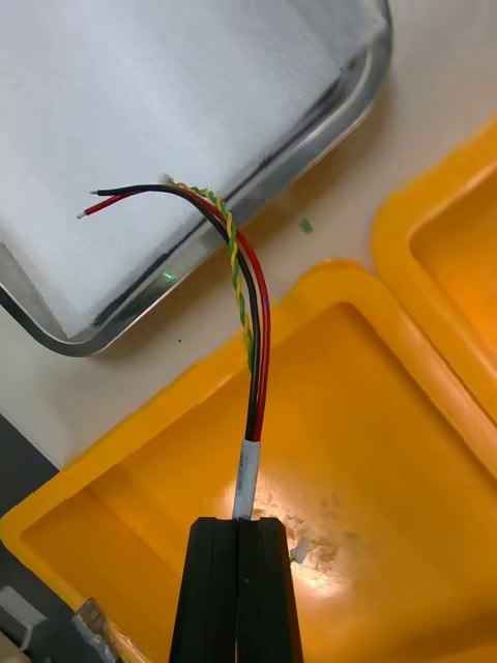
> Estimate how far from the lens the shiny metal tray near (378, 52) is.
173 millimeters
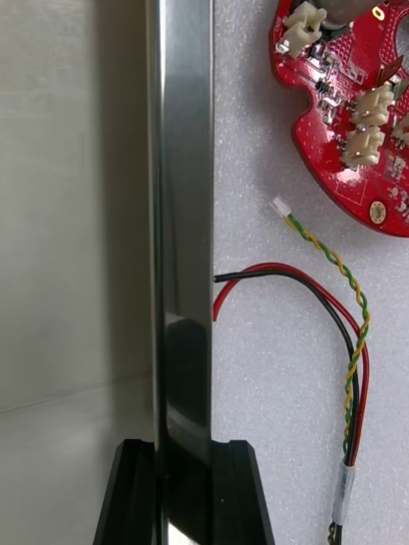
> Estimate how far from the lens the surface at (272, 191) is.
126 millimeters
